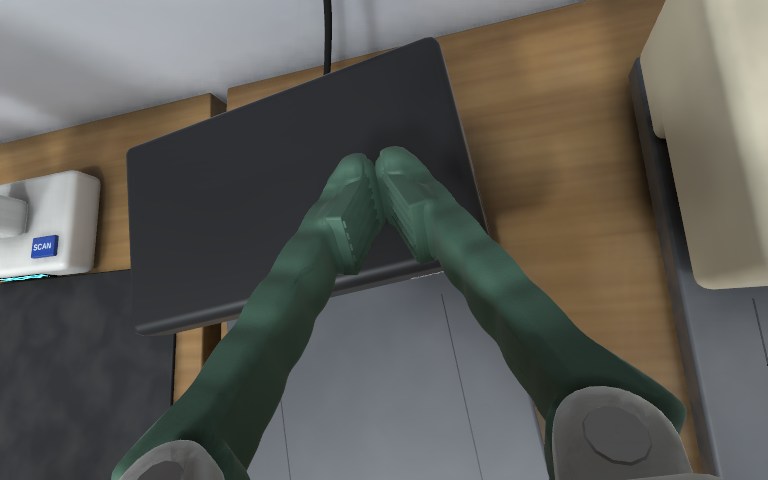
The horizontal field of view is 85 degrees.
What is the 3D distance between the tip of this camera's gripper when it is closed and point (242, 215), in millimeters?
140

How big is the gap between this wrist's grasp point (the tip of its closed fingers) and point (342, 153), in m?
0.10

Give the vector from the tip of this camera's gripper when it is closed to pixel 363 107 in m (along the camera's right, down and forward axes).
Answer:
(-0.011, -0.061, 0.093)

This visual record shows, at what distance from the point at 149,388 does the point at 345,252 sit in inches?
14.77

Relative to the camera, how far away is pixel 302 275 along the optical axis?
0.12 m

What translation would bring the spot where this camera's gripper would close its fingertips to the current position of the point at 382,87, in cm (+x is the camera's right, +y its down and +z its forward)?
(0.1, -7.3, 9.1)

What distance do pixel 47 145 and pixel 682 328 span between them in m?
0.69

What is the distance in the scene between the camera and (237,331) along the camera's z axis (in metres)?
0.10

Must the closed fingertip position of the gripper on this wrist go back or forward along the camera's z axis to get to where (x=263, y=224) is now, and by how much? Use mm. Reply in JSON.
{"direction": "forward", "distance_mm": 99}

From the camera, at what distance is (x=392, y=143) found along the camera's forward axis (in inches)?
10.14

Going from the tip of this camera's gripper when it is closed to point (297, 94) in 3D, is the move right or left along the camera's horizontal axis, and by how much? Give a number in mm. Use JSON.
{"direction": "left", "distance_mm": 57}

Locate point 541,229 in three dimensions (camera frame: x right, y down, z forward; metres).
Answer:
(0.126, -0.008, 0.339)

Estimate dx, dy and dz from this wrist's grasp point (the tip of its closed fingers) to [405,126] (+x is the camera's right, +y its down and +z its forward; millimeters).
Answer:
(15, -46, 82)

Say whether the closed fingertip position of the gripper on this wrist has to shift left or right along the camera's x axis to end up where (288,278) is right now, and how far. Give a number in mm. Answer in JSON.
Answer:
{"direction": "left", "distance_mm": 25}

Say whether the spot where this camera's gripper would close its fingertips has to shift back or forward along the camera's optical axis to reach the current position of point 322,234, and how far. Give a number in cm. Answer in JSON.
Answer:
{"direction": "back", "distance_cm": 3.9}

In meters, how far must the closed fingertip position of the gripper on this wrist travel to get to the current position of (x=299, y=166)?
0.12

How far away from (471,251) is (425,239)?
31 mm

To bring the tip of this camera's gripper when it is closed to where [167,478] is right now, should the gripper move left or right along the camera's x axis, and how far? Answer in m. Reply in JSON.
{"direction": "left", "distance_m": 0.036}

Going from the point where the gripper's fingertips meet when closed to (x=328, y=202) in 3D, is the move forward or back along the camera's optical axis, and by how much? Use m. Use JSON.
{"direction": "back", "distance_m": 0.029}

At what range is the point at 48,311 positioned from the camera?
1.554ft
